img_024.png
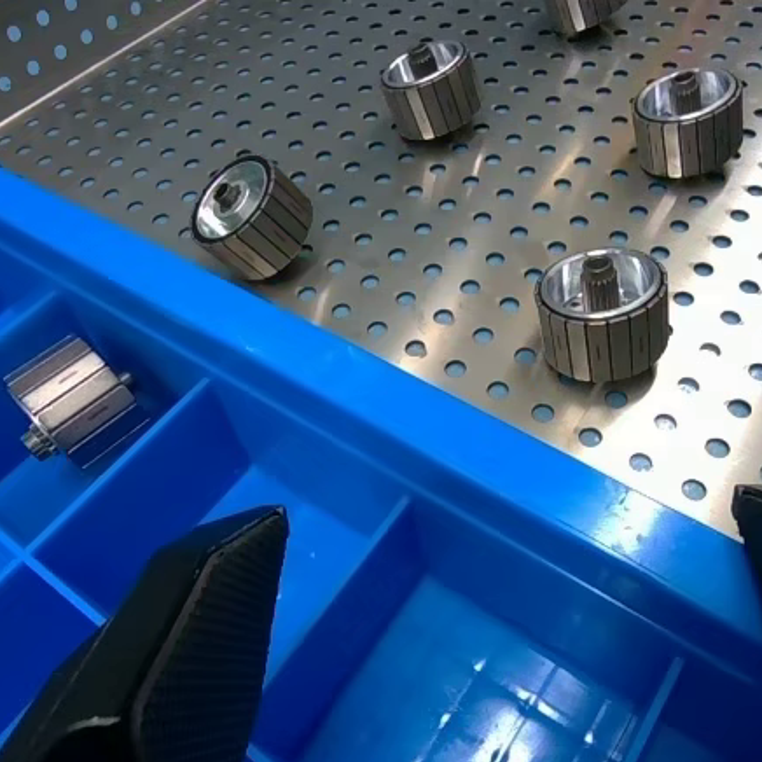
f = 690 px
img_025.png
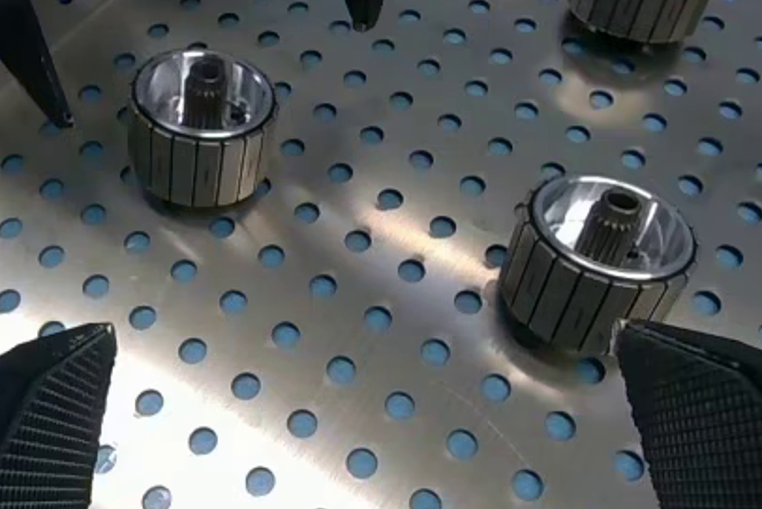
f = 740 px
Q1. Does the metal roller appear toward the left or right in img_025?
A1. Left.

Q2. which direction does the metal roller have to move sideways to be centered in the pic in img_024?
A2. Left.

